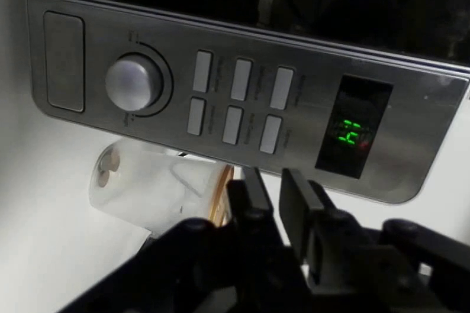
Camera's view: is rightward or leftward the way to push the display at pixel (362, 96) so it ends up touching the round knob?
Leftward.
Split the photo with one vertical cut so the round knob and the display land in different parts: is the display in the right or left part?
Right.
